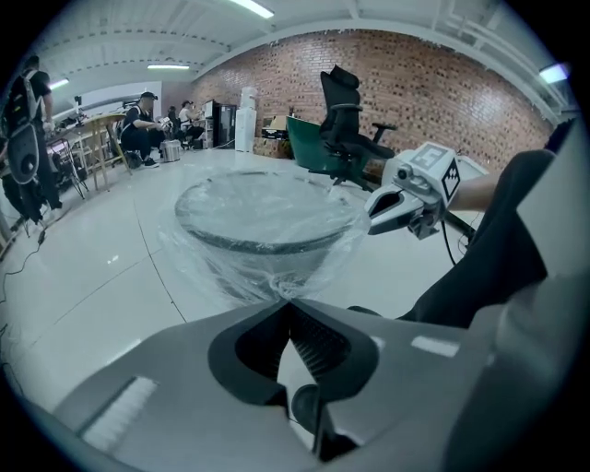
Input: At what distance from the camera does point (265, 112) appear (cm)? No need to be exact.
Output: 217 cm
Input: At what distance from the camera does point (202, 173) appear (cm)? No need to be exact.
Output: 110 cm
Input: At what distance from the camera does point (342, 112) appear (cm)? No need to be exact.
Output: 70 cm
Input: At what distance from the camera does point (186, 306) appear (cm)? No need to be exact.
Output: 27 cm
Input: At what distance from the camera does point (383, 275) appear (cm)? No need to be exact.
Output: 44 cm
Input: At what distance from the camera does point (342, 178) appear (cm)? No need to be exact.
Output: 105 cm
